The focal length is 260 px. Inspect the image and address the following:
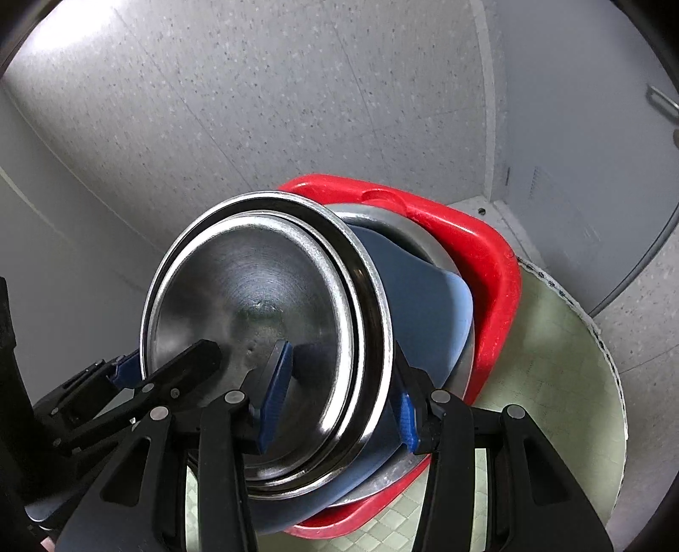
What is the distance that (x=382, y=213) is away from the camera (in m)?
0.16

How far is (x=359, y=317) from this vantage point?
0.10 m

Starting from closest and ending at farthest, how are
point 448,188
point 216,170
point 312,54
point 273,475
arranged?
point 273,475 → point 312,54 → point 216,170 → point 448,188

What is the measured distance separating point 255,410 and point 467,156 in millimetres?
1309

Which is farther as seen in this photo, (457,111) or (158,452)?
(457,111)

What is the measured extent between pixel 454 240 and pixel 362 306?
3.23 inches

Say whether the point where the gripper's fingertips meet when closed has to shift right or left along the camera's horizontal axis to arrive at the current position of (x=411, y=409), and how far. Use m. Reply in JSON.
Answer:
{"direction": "right", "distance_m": 0.023}

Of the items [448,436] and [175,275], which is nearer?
[448,436]

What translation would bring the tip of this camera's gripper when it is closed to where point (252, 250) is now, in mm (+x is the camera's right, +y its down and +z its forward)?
(-44, -51, 0)

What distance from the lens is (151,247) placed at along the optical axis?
1.17m

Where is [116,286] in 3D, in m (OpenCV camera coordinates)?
(-1.005, 0.039, 0.886)

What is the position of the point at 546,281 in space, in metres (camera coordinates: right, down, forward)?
(0.172, 0.003, 0.160)

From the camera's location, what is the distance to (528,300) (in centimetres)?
16.0

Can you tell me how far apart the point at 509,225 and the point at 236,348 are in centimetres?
141.1

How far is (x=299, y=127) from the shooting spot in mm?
859

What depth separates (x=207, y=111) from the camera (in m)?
0.72

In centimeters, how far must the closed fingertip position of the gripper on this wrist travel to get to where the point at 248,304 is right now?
5.6

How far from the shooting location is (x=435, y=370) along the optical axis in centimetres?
10.9

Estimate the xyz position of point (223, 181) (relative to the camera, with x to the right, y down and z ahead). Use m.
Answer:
(-0.482, -0.417, 0.998)

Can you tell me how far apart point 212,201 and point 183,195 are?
0.14 m

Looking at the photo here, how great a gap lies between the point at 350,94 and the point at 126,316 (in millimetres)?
1314

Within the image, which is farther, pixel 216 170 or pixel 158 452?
pixel 216 170

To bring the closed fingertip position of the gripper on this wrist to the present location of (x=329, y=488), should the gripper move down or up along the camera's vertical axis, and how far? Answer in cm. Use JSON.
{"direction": "down", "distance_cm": 6.3}

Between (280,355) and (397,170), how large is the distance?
45.32 inches

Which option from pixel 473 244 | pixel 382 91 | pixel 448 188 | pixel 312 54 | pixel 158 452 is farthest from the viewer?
pixel 448 188

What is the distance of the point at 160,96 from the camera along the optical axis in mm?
601

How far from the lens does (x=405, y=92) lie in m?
0.77
